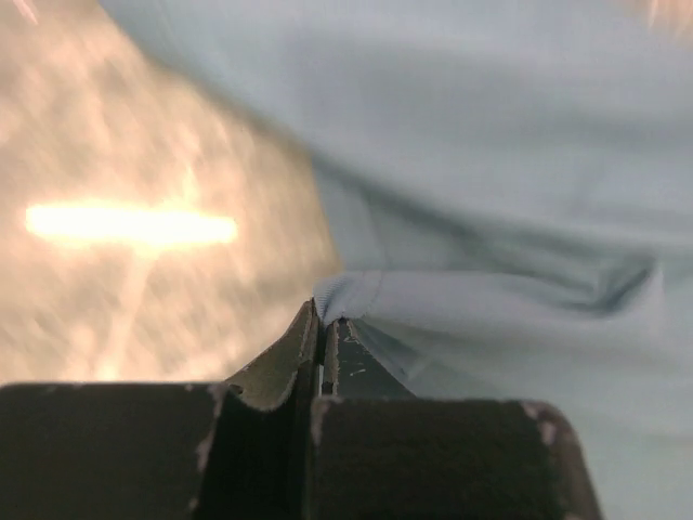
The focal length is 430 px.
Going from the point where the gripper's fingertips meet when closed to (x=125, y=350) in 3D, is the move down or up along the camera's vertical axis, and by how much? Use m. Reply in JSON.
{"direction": "down", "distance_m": 0.020}

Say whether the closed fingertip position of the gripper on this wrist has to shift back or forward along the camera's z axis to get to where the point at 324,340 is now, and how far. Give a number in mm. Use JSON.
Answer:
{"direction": "back", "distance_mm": 41}

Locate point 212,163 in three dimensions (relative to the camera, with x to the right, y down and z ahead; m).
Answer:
(-0.059, -0.044, 0.188)

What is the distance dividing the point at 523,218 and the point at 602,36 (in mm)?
110

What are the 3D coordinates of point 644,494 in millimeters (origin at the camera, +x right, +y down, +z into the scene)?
(161, 124, 225)

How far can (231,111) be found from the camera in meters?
0.19

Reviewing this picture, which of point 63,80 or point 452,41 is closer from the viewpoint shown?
point 63,80

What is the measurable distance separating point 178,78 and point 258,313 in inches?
4.33

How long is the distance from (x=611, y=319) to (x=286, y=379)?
7.37 inches

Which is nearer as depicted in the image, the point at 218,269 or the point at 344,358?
the point at 344,358

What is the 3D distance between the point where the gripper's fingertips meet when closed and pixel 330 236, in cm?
5.7

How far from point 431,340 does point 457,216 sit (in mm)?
59

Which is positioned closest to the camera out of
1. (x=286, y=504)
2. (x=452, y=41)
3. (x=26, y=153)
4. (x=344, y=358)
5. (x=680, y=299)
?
(x=286, y=504)

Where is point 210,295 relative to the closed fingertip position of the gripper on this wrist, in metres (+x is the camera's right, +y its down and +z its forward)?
(-0.053, -0.003, 0.038)

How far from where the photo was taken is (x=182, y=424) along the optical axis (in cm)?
3.2

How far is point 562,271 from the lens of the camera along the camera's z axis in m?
0.21

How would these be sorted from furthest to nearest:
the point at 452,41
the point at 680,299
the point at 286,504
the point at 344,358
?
the point at 680,299 > the point at 452,41 > the point at 344,358 > the point at 286,504

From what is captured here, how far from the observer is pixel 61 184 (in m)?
0.18

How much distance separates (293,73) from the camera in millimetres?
191

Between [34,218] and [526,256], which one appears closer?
[34,218]

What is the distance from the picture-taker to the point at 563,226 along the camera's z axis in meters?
0.21

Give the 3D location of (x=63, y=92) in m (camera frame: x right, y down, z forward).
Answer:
(-0.119, -0.072, 0.177)

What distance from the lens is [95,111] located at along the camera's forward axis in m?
0.18

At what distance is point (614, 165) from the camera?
22.0 cm

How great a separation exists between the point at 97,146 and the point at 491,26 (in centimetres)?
19.0

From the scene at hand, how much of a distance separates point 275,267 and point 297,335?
87 mm

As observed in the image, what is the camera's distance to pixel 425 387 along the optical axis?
196 mm
